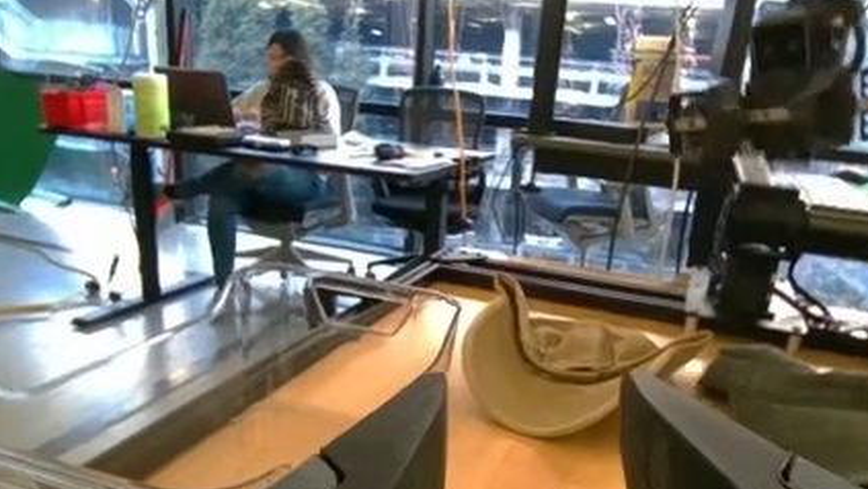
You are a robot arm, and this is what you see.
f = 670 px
fingertips to the tan hat near (538, 395), forward component along the gripper's pointing direction only? Answer: 0.364m or so.
